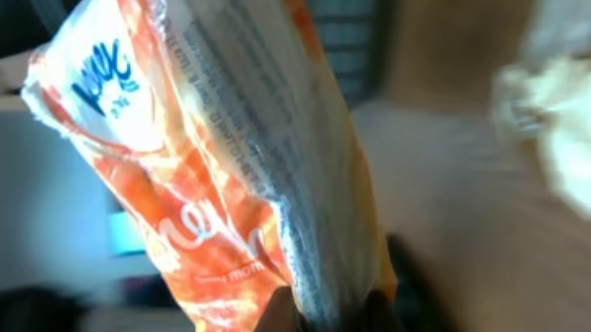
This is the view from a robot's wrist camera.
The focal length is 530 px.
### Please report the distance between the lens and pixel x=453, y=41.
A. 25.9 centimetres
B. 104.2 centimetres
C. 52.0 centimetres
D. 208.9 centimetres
C

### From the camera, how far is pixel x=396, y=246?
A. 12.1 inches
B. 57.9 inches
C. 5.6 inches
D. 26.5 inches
D

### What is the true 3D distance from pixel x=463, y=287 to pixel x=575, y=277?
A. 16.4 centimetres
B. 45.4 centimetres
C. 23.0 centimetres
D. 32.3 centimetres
A

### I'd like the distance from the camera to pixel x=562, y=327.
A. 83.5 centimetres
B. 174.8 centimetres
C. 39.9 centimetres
C

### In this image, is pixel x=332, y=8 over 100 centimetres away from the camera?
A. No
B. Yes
A

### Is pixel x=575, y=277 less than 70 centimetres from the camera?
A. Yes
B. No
A

